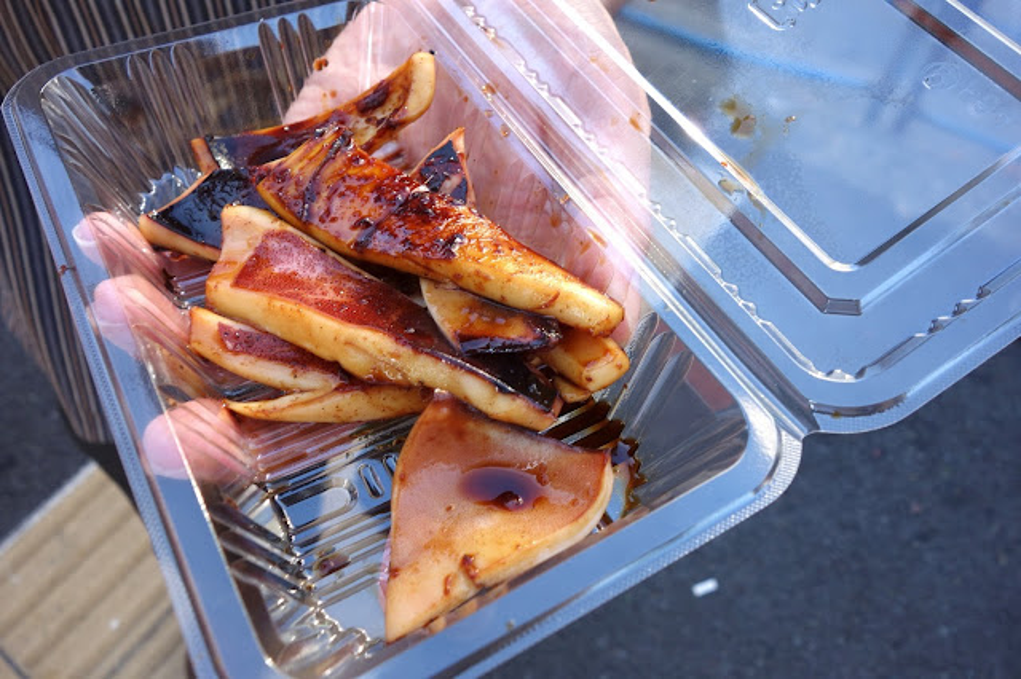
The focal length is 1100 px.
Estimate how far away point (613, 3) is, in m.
0.275
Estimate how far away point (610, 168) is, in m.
0.249
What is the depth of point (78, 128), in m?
0.255
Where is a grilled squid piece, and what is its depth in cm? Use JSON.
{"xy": [420, 230], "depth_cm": 22.4}
